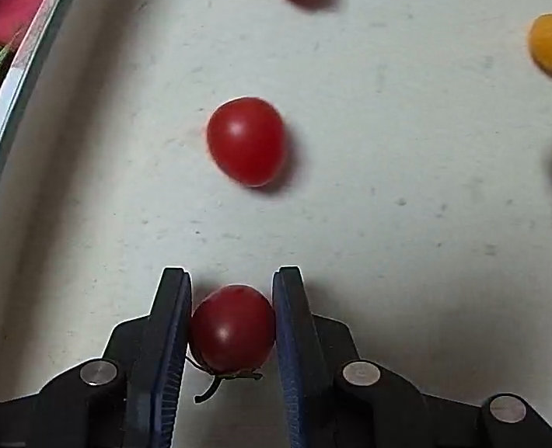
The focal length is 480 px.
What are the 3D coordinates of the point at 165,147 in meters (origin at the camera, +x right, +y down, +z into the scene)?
(-0.033, -0.023, 0.142)

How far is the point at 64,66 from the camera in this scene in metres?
0.119

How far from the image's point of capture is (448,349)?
0.150 metres

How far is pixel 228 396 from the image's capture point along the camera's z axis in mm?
140

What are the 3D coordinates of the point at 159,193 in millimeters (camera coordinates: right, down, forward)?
(-35, -9, 141)

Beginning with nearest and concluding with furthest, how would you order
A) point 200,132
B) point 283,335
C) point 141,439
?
point 141,439, point 283,335, point 200,132

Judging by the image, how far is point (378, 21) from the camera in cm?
15.4

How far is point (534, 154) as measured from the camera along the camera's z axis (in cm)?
15.9

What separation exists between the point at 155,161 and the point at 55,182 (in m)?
0.032

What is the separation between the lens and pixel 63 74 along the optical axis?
12.0 centimetres

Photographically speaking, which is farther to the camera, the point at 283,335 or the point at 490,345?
the point at 490,345

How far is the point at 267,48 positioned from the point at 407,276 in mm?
86

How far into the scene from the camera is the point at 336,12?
15.2cm

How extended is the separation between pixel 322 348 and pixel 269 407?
61 mm

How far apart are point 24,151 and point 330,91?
0.311ft

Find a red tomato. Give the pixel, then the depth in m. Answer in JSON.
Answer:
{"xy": [233, 328], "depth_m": 0.117}

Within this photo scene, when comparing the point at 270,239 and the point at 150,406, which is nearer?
the point at 150,406

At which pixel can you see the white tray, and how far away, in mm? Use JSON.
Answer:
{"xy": [385, 250], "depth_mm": 149}

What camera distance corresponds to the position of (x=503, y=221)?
0.509 feet
